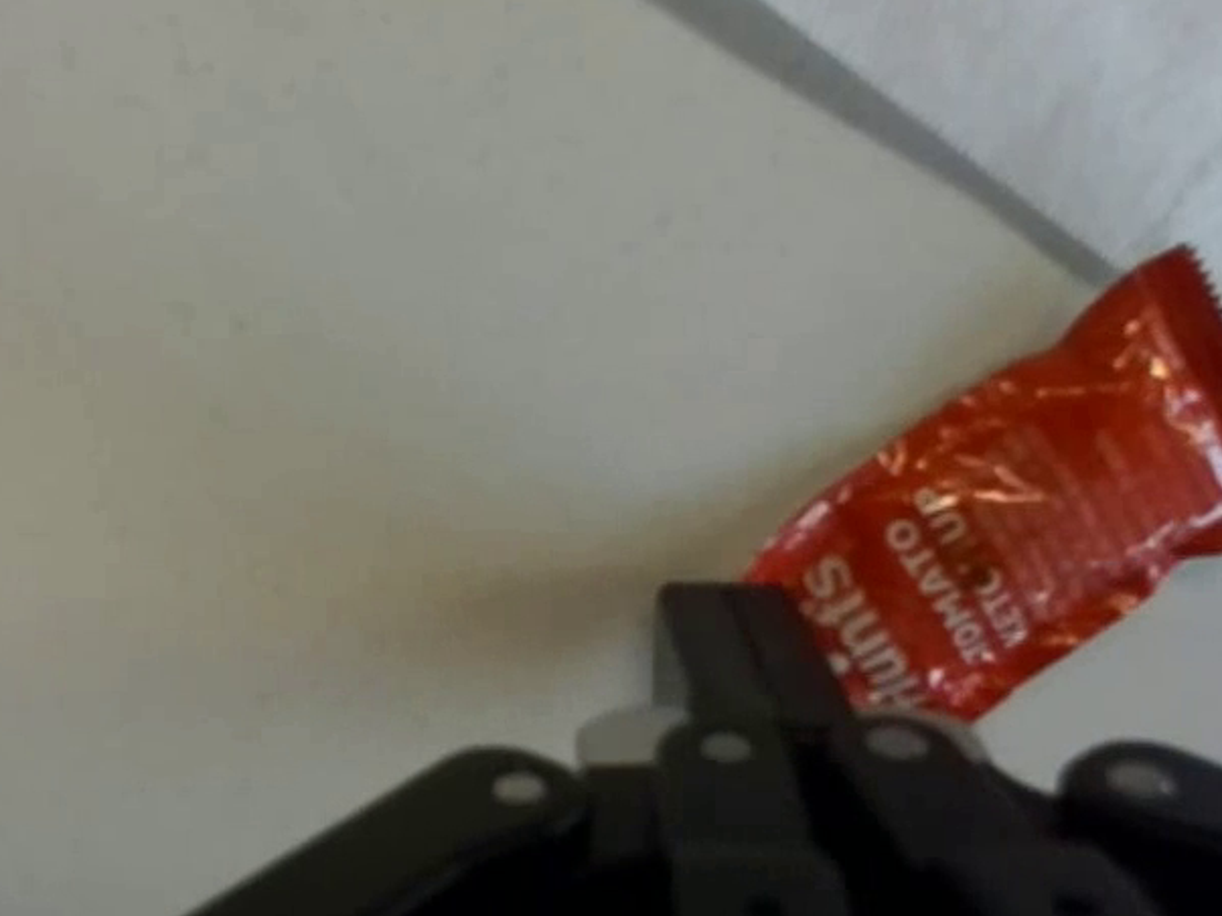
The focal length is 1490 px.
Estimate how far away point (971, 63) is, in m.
0.160
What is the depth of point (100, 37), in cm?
14.7
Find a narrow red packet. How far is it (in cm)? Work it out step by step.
Position in the image: (1099, 467)
Endpoints: (957, 397), (1114, 618)
Size in pixels = sqrt((1114 - 957)^2 + (618 - 397)^2) = 271 px
Physical size ≈ 3.2 cm
Depth = focal length * physical size / size in pixels = 1490 * 3.2 / 271 = 17.6 cm
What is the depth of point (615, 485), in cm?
17.0
